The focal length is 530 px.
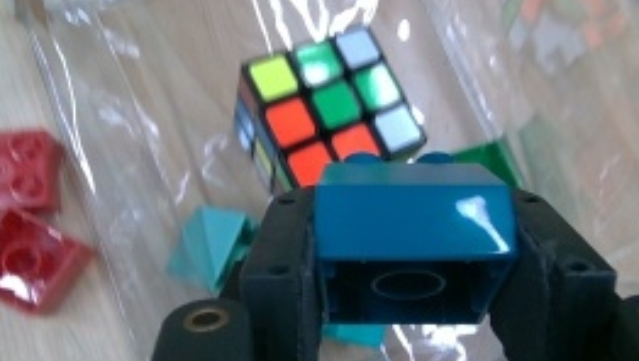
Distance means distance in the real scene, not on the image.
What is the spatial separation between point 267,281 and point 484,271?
0.039m

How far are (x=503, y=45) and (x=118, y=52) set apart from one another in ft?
0.654

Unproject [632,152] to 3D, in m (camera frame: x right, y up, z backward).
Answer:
(0.177, 0.016, -0.286)

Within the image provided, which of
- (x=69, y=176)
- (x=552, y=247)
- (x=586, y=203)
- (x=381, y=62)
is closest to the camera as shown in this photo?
(x=552, y=247)

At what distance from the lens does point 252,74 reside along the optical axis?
0.645 ft

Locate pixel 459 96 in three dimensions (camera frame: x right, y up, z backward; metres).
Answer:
(0.074, 0.044, -0.276)

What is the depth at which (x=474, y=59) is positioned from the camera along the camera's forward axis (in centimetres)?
28.3

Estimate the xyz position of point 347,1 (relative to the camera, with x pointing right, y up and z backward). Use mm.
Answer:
(15, 94, -280)

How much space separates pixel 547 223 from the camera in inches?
3.25

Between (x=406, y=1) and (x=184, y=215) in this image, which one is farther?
(x=406, y=1)

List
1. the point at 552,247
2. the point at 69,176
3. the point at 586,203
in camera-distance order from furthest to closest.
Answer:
the point at 586,203, the point at 69,176, the point at 552,247

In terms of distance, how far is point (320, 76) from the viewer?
0.659ft

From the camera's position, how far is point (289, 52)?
202mm

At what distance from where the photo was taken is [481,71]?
0.925 feet

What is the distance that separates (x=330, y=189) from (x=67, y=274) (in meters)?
0.159

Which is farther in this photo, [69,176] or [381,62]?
[69,176]

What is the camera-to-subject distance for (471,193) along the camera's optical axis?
0.085m

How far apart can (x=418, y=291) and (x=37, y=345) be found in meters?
0.183

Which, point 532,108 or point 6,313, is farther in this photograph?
point 532,108

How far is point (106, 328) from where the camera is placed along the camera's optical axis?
0.720ft

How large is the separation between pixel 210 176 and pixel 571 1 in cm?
23.5

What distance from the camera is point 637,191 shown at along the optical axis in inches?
11.01

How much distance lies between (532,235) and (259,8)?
223 mm
